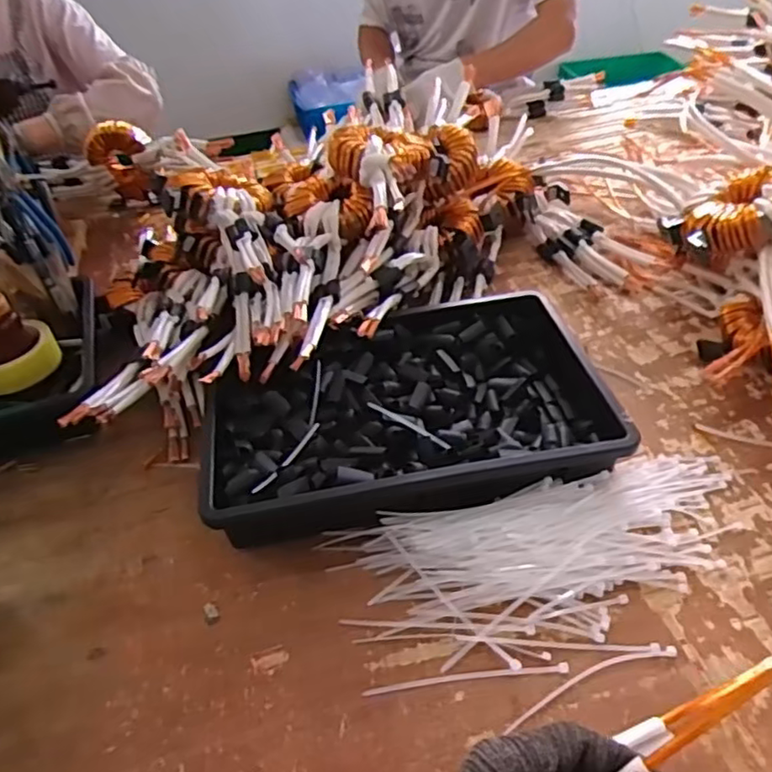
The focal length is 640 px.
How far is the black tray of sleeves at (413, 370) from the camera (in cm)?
61.7
